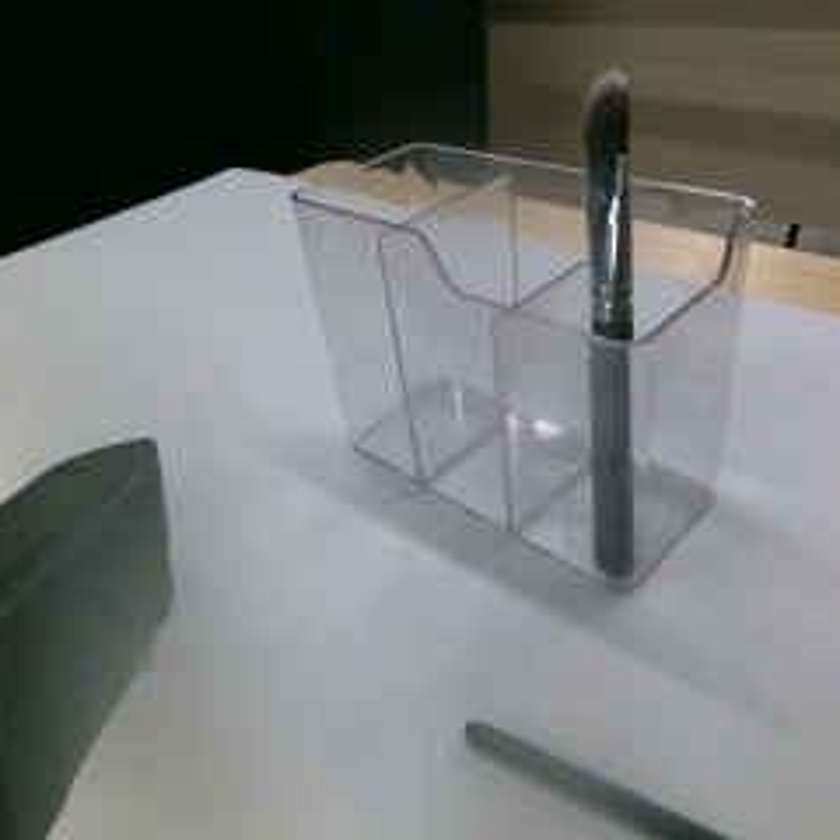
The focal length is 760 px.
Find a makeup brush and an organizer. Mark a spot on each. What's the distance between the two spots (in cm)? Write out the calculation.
Makeup brush: pixel (607, 110), depth ~ 20.8 cm
Organizer: pixel (449, 362), depth ~ 22.1 cm
Offset across the image ~ 8.1 cm
Depth offset = 22.1 - 20.8 = 1.3 cm
Total distance = sqrt(offset across the image**2 + depth offset**2) = sqrt(8.1**2 + 1.3**2) = 8.2 cm
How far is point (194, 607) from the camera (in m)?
0.237
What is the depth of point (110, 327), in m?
0.404
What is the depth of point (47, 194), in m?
0.795
